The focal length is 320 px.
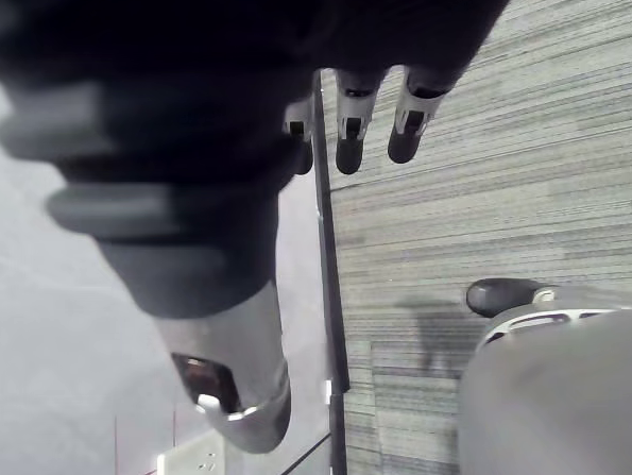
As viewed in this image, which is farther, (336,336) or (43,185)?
(336,336)

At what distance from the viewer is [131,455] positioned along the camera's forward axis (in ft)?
0.931

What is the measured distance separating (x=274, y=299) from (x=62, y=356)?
278 millimetres

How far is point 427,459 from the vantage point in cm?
55.8

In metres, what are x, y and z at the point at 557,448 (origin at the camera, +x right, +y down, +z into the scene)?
(0.110, 0.097, 0.145)

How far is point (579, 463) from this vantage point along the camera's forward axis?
0.433 ft

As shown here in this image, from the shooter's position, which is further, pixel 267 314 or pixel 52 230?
pixel 52 230

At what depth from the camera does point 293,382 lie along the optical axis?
54.9cm

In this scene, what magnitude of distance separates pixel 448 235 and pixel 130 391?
55.9cm

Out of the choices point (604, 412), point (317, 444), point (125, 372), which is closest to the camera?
point (604, 412)

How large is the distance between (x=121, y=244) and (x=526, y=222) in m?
0.647

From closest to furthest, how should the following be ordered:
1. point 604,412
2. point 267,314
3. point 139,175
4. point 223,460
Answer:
1. point 139,175
2. point 267,314
3. point 604,412
4. point 223,460

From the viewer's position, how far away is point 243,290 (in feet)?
0.205

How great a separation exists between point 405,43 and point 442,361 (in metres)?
0.617

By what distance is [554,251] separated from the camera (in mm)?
537

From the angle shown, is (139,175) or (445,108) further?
(445,108)

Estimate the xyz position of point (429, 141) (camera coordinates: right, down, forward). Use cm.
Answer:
(23.4, -19.8, 67.4)

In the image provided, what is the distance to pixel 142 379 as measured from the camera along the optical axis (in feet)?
1.010

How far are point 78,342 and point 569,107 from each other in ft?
2.562

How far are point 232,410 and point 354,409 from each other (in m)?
0.644

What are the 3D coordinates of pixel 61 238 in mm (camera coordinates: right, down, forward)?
(-219, 1, 267)

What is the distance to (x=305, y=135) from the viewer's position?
0.143 m

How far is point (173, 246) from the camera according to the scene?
2.10 inches
